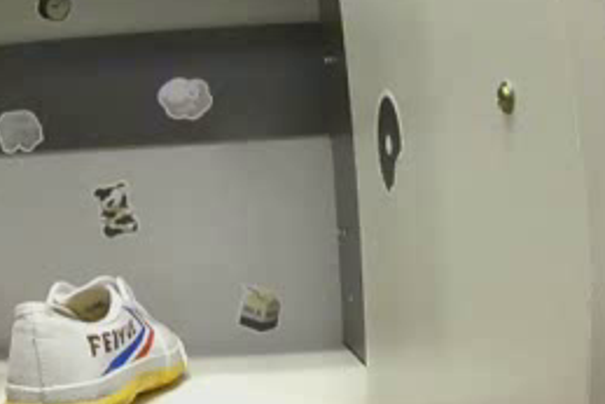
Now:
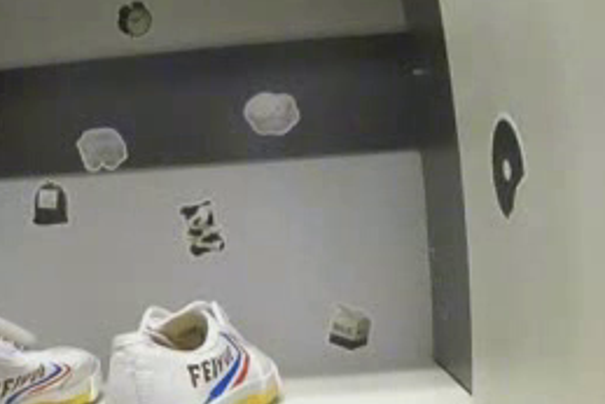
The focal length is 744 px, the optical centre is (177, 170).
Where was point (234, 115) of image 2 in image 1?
[150, 100]
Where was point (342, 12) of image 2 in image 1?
[258, 1]
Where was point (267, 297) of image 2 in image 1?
[179, 278]
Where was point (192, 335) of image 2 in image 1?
[96, 308]
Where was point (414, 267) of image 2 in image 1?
[324, 251]
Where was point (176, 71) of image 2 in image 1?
[95, 55]
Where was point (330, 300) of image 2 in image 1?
[241, 282]
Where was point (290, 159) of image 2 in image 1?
[205, 144]
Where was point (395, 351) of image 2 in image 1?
[305, 333]
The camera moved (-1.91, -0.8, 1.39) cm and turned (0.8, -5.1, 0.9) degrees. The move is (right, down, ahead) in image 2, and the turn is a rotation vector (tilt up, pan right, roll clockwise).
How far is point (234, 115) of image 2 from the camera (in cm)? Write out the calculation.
In image 1: (150, 100)
Lens distortion: too large to triangulate
Depth by eye: about 67.0 cm
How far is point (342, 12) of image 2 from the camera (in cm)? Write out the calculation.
In image 1: (258, 1)
Lens distortion: too large to triangulate
Depth by eye: about 66.4 cm
